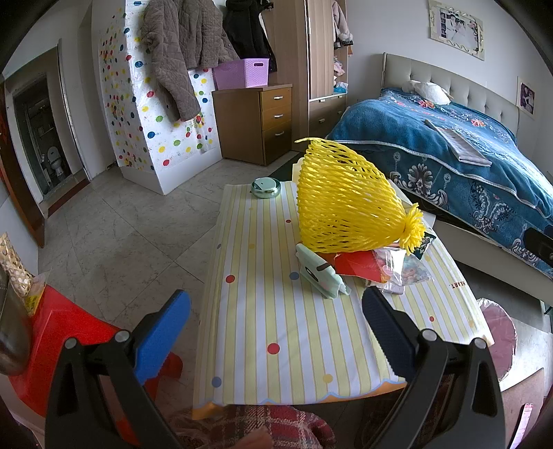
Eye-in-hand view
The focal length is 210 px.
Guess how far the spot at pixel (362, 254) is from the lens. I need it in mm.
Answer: ~262 millimetres
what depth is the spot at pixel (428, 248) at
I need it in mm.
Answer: ~332 millimetres
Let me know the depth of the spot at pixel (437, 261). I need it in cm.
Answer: ~30.7 centimetres
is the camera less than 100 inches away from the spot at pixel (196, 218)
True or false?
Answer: True
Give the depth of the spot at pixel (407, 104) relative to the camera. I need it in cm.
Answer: ~107.4 centimetres
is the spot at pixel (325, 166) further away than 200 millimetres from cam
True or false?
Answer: True
